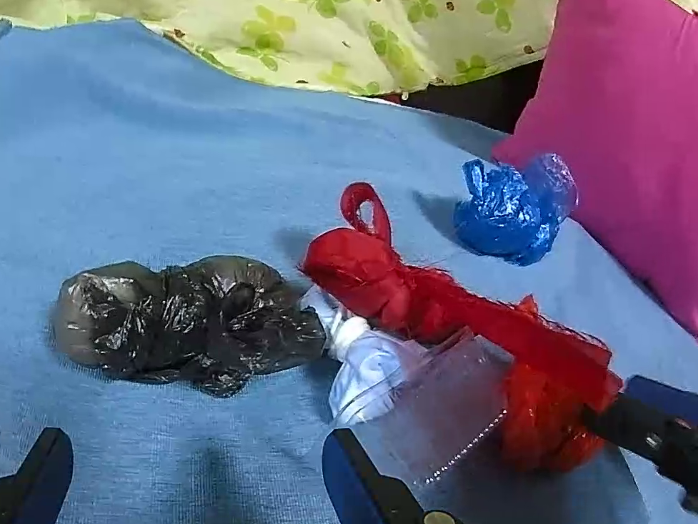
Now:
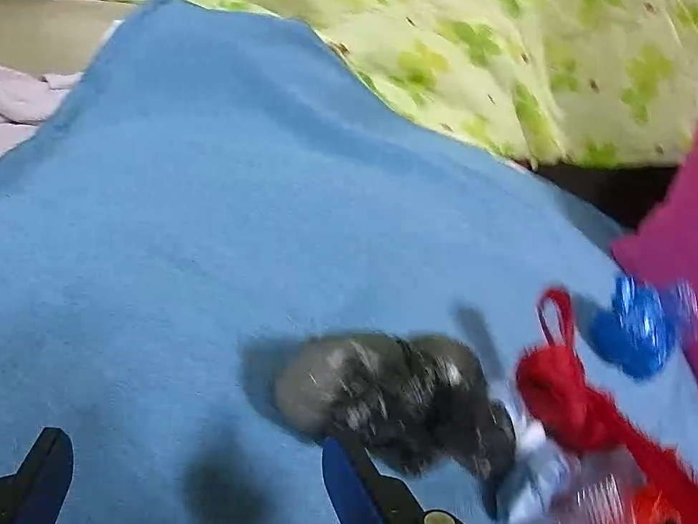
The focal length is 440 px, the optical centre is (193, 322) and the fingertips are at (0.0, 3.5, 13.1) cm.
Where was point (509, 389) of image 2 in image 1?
[320, 292]
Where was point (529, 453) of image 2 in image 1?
[347, 349]
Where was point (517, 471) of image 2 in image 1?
[344, 371]
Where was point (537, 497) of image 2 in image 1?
[366, 388]
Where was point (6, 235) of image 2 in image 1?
out of view
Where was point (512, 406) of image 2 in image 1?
[326, 307]
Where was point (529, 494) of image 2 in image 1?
[355, 388]
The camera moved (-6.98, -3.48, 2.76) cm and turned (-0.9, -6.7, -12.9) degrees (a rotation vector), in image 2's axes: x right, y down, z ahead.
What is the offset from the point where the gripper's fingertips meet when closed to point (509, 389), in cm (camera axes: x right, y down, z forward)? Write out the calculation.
Match in image 1: (320, 292)
Lens distortion: too large to triangulate
Depth by eye ≈ 18.3 cm
Right of the camera ≈ 16.3 cm
Down from the camera ≈ 3.5 cm
Offset = (right, down, depth) - fingertips = (16.3, 3.5, 18.3) - (0.0, 3.5, 13.1) = (16.3, 0.0, 5.2) cm
Is that point where the fingertips would close? no
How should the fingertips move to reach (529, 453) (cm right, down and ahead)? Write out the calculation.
Match in image 1: (347, 349)
Lens distortion: too large to triangulate
Depth by eye ≈ 15.8 cm
Right of the camera ≈ 16.1 cm
Down from the camera ≈ 6.3 cm
Offset = (right, down, depth) - fingertips = (16.1, 6.3, 15.8) - (0.0, 3.5, 13.1) = (16.1, 2.8, 2.7) cm
Is that point where the fingertips would close? no
